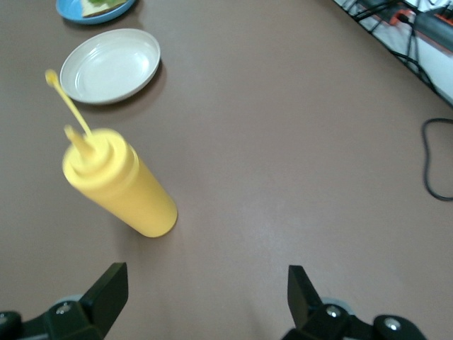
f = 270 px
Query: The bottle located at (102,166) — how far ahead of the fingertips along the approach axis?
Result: around 8.0 cm
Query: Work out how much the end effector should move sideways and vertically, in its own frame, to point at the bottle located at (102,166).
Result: 9.7 cm left, 5.5 cm up
